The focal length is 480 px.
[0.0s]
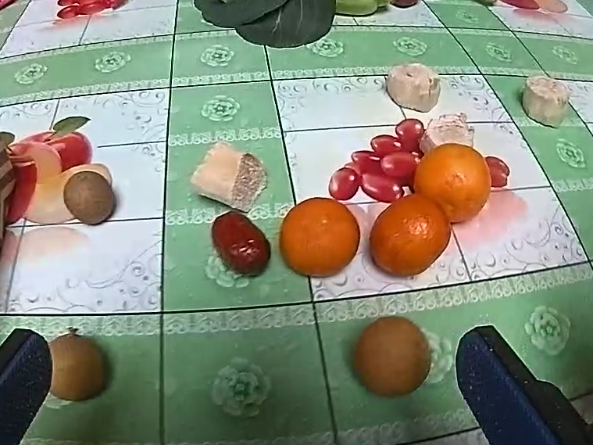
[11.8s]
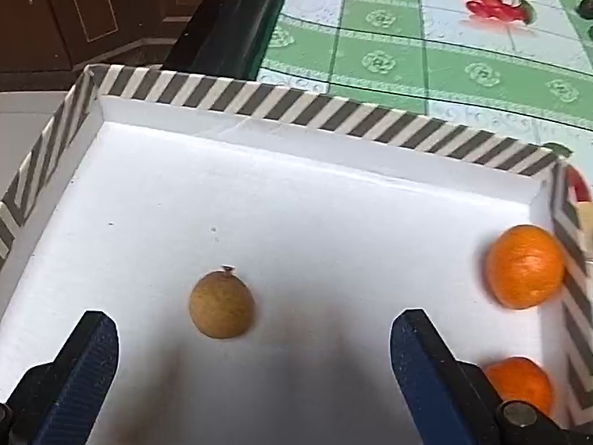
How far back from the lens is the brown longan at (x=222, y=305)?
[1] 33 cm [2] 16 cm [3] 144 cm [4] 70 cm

2

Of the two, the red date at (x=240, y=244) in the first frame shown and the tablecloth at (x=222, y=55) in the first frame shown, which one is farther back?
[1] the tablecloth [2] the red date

1

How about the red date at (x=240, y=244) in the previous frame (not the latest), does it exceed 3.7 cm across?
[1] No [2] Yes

1

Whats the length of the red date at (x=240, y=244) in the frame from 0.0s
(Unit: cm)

3 cm

